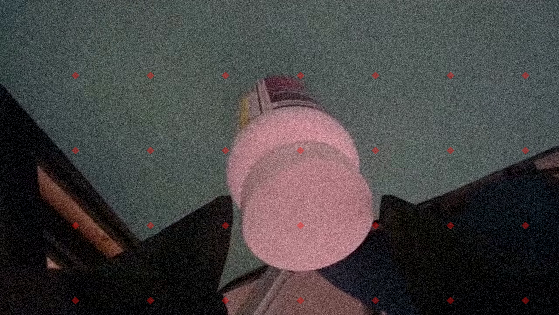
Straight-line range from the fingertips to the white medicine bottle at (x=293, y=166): two centimetres.
